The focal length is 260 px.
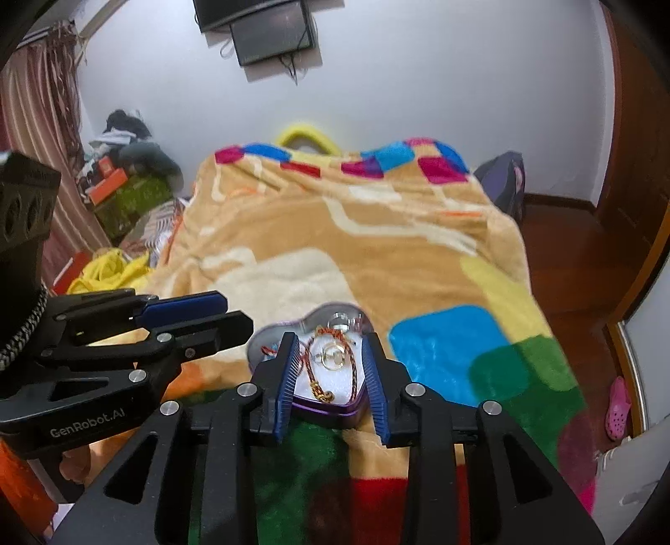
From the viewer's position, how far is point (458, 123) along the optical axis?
105.8cm

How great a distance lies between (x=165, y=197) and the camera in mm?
1517

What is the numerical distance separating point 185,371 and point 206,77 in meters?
1.573

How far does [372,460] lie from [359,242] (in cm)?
23.8

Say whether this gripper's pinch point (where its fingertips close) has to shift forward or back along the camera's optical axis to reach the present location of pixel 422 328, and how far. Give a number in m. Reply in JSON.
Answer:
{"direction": "forward", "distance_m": 0.084}

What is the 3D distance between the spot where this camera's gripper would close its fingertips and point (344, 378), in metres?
0.058

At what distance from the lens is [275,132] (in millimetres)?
1273

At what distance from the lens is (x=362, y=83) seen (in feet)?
3.334

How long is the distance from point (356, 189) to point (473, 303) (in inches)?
16.90

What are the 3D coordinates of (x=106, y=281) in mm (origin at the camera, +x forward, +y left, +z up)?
(516, 595, -11)

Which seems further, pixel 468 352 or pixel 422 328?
pixel 422 328

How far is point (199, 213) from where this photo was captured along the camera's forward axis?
57.3 centimetres

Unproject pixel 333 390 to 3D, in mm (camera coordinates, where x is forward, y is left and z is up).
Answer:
(164, -5, -76)

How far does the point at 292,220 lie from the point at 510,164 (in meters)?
1.230

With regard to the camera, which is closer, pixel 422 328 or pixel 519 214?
pixel 422 328

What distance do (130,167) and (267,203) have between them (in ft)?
4.920

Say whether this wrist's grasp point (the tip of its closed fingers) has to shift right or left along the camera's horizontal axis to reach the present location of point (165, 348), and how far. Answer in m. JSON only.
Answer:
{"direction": "left", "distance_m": 0.062}

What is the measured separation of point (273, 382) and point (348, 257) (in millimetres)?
230

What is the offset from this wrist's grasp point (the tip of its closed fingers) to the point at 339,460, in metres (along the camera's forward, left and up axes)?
(0.012, -0.008, -0.085)

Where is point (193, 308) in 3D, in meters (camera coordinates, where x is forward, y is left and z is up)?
(0.138, 0.078, -0.018)

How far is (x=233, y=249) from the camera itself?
1.126 ft

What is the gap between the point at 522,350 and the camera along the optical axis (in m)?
0.174

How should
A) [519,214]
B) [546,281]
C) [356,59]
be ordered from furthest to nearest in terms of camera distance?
[519,214] > [356,59] > [546,281]

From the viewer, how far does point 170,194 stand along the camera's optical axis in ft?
5.154

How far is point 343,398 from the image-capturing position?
15.2 cm

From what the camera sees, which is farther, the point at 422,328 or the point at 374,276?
the point at 374,276

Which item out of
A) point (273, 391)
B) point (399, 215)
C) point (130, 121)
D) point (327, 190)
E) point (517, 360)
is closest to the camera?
point (273, 391)
